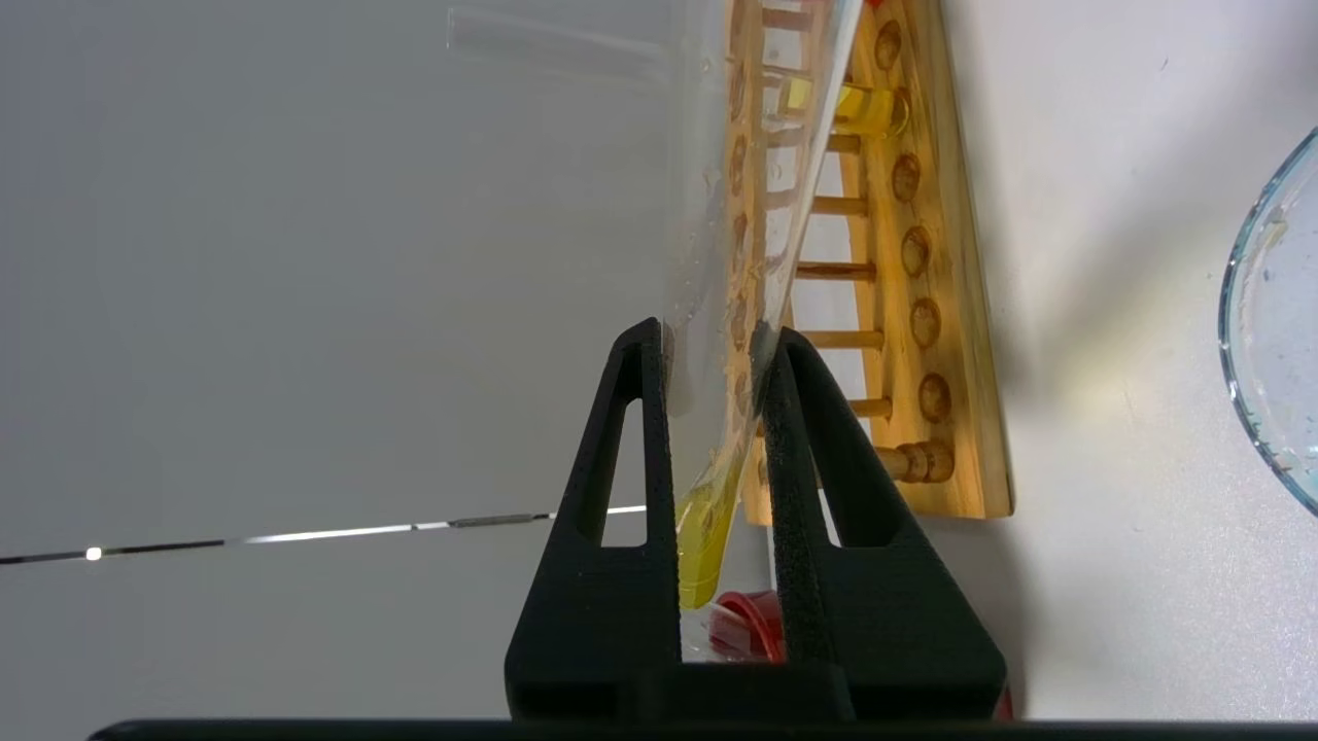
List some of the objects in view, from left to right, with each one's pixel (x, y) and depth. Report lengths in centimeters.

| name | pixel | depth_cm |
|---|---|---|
| wooden test tube rack | [931, 406] | 25.7 |
| clear glass dish | [1268, 331] | 12.8 |

